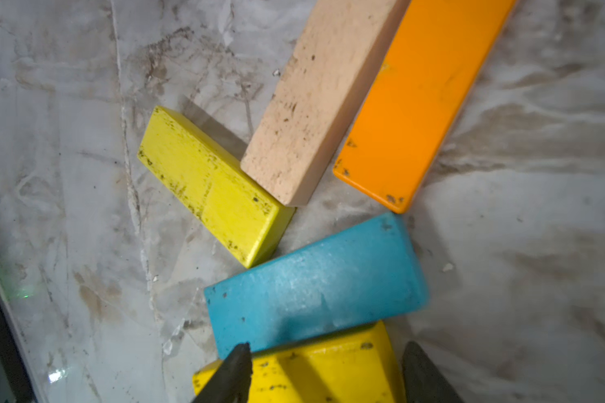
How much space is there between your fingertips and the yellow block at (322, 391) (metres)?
0.009 m
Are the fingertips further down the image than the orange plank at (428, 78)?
Yes
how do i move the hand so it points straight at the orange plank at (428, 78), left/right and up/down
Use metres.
0.030 m right / 0.082 m up
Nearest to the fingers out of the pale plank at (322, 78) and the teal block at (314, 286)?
The teal block
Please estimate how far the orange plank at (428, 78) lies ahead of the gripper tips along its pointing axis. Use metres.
0.028 m
